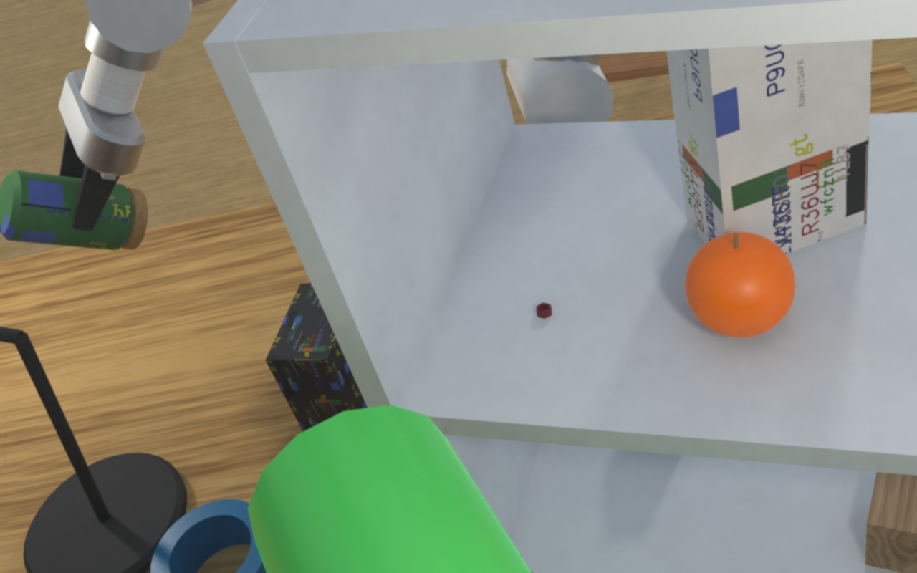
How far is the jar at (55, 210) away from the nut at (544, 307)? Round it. 0.56 metres
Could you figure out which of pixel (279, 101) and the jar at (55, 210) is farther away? the jar at (55, 210)
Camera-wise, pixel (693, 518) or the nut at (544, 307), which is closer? the nut at (544, 307)
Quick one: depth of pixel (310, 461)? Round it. 0.46 metres
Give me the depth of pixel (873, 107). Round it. 1.22 metres
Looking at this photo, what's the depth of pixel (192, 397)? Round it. 1.14 metres
